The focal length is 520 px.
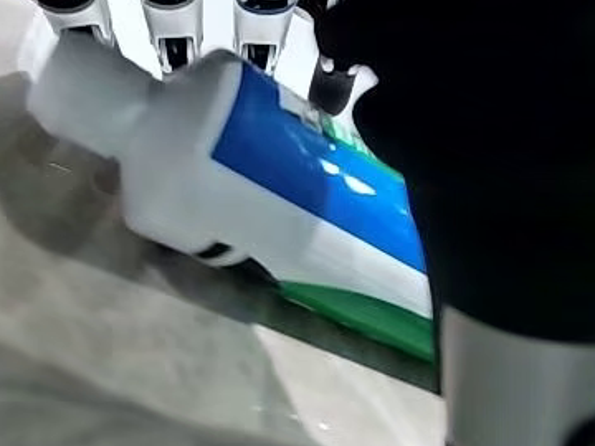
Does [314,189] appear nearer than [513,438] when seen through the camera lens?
No

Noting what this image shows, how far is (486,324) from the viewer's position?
0.225 feet

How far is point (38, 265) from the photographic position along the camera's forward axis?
11.7cm

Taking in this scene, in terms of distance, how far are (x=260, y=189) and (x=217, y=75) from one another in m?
0.032

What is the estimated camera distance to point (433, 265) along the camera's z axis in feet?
0.235

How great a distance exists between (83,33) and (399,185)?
0.097 metres

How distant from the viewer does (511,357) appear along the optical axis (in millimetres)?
70

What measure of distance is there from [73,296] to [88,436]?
32 mm

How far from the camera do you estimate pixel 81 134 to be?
5.04 inches

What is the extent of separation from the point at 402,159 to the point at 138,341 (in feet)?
0.285

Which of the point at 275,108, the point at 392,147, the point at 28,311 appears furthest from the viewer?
the point at 275,108

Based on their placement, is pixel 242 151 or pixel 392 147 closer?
pixel 392 147

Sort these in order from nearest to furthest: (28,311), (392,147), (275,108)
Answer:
(392,147)
(28,311)
(275,108)

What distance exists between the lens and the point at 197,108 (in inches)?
5.02

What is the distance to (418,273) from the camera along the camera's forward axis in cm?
15.5

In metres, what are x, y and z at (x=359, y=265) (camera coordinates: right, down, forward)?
(0.017, 0.012, 0.147)

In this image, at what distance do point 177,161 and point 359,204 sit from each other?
0.051 m

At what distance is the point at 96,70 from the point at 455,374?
0.349ft

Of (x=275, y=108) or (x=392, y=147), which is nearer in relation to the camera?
(x=392, y=147)

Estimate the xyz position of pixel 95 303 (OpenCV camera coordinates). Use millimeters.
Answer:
(-50, 20, 122)

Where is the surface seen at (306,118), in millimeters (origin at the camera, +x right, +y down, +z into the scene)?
(3, -29, 142)

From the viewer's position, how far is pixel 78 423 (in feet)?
0.340

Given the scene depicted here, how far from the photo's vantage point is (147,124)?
129mm
